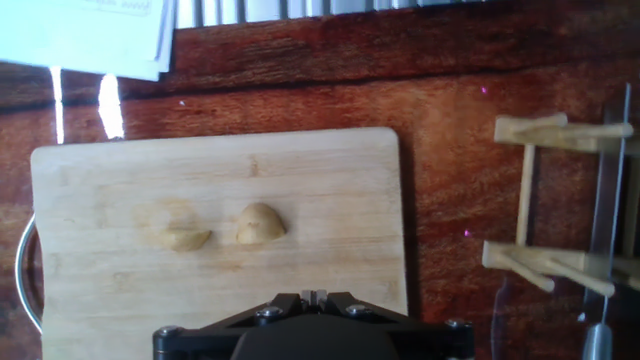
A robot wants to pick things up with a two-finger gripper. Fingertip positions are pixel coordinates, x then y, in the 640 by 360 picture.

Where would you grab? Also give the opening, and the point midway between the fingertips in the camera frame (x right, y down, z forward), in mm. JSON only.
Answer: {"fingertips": [[183, 261], [186, 217]], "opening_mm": 40, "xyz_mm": [-123, 57, 404]}

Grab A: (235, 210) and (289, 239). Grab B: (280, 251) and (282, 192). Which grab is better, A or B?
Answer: A

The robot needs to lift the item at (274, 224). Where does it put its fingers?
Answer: [[262, 192], [263, 252]]

